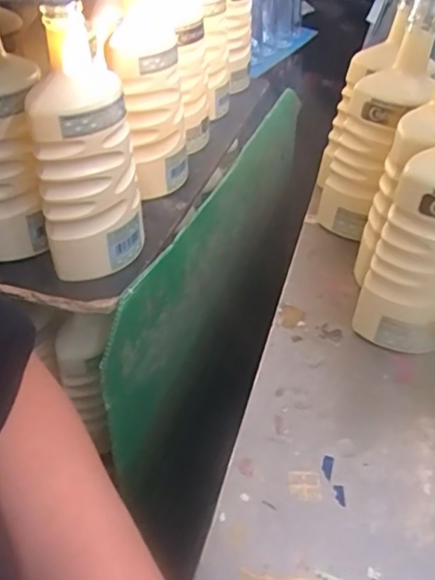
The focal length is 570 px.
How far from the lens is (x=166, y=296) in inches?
23.24

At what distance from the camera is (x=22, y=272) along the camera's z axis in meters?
0.57

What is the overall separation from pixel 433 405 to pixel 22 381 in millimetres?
320

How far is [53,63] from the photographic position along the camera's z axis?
431 millimetres

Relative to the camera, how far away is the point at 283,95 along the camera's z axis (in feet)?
2.56

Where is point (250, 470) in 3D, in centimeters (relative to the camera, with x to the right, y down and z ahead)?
(2.4, 13.0, 41.9)

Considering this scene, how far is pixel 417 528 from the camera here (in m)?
0.39

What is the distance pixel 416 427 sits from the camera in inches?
17.60

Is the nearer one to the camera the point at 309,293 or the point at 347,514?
the point at 347,514

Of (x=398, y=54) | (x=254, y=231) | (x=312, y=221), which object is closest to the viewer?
(x=398, y=54)

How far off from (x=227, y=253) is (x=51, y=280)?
0.25 m

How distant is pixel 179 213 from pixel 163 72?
0.15 metres

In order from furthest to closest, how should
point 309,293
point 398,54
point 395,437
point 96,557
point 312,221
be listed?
point 312,221 > point 309,293 > point 398,54 > point 395,437 > point 96,557

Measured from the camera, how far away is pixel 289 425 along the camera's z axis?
1.469ft

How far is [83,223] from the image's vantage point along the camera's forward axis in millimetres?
495

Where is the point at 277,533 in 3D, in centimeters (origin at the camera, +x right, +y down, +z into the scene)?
(4.0, 16.0, 38.4)

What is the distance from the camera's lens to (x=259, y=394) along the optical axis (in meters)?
0.47

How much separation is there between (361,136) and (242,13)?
0.31 meters

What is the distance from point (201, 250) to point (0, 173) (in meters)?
0.24

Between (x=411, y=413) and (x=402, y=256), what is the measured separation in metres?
0.13

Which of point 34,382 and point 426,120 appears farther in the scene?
point 426,120

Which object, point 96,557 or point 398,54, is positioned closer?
point 96,557

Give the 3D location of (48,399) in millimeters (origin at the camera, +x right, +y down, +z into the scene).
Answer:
(-103, 67, 356)
